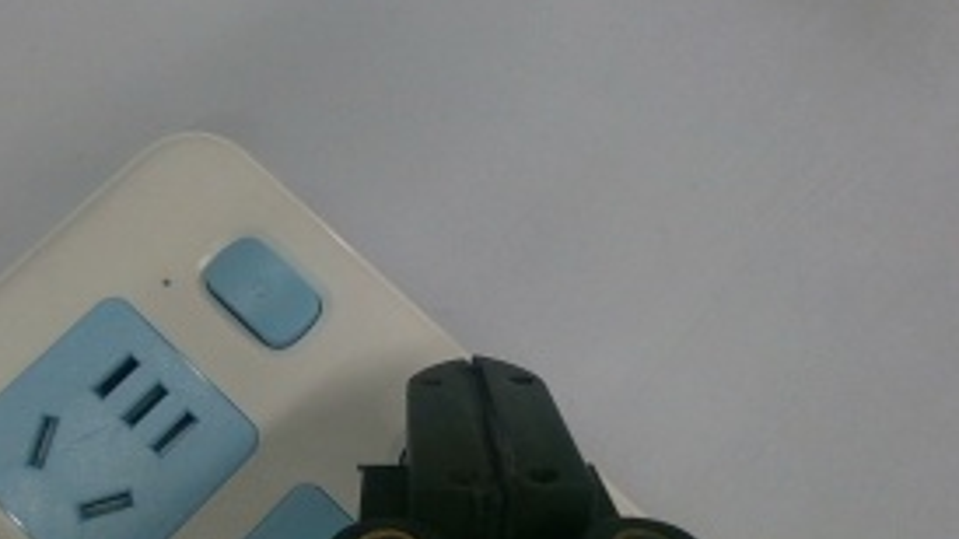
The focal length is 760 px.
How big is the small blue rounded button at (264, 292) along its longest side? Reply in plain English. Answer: The longest measurement of the small blue rounded button at (264, 292) is around 20 millimetres.
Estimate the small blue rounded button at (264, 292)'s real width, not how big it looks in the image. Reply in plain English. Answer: The width of the small blue rounded button at (264, 292) is 12 millimetres.
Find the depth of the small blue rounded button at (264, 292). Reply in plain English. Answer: From the viewpoint of this photo, the small blue rounded button at (264, 292) is 119 millimetres away.
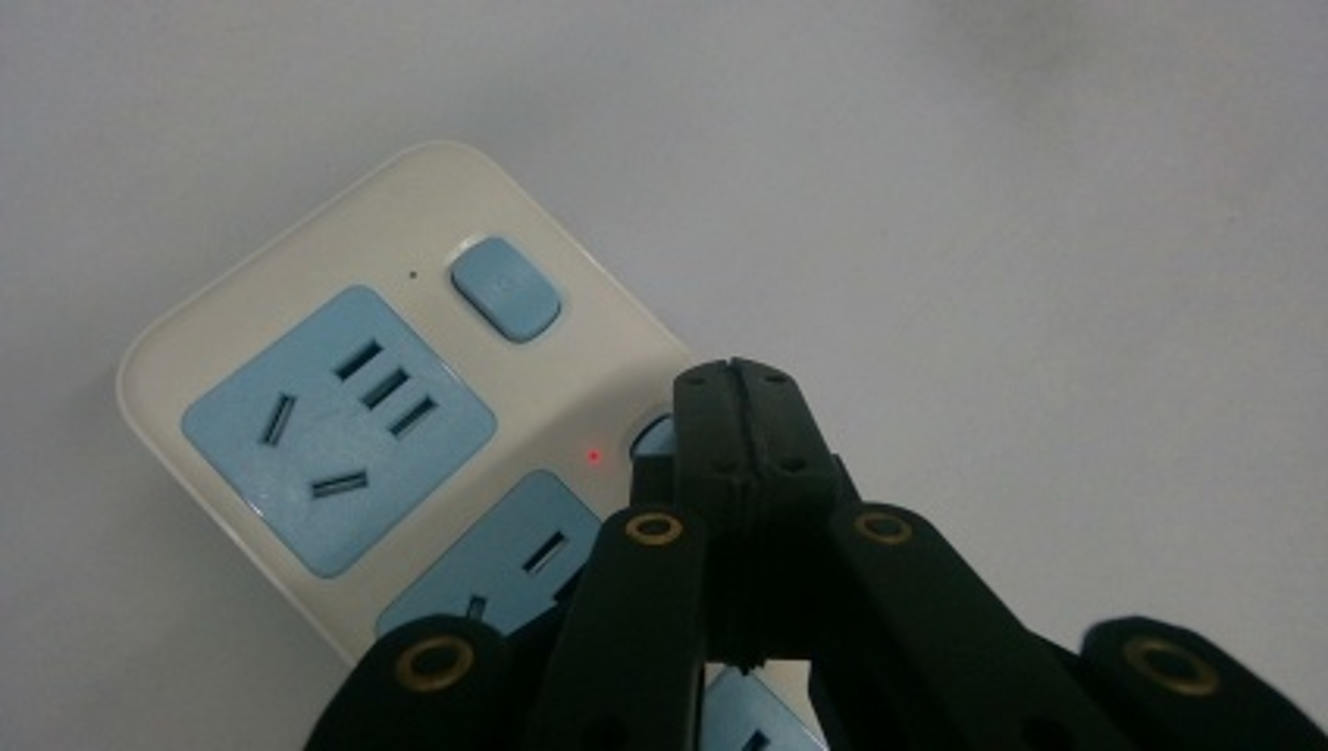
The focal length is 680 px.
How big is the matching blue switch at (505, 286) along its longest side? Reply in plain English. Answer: The longest measurement of the matching blue switch at (505, 286) is around 18 millimetres.
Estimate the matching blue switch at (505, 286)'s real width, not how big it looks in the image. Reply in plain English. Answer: The width of the matching blue switch at (505, 286) is 12 millimetres.
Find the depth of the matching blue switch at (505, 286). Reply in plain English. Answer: From the viewpoint of this photo, the matching blue switch at (505, 286) is 113 millimetres away.
